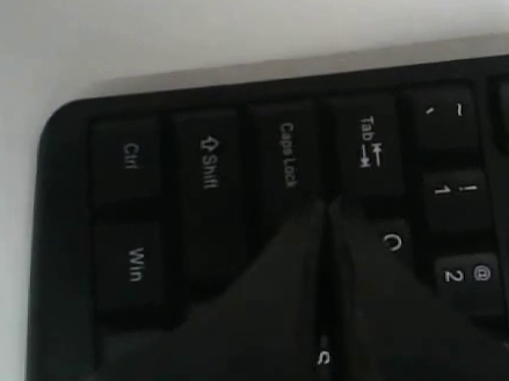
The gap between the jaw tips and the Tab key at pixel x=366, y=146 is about 3 cm.
